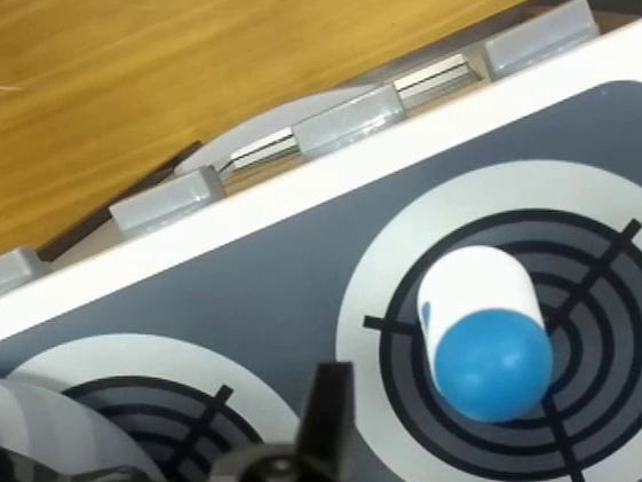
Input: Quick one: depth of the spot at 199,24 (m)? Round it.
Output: 0.75 metres
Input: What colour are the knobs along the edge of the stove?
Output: The knobs are grey.
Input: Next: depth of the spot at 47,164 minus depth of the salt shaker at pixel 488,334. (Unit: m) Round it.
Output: 0.61 metres
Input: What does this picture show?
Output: A toy stove top seen from above, with a small white and blue container standing on one of its printed burners and a wooden surface beyond the row of grey knobs.
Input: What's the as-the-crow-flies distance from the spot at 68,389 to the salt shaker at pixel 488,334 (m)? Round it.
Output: 0.14 metres
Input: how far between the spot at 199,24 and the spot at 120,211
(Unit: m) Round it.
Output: 0.47 metres
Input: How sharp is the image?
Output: Somewhat soft, with a blurry foreground
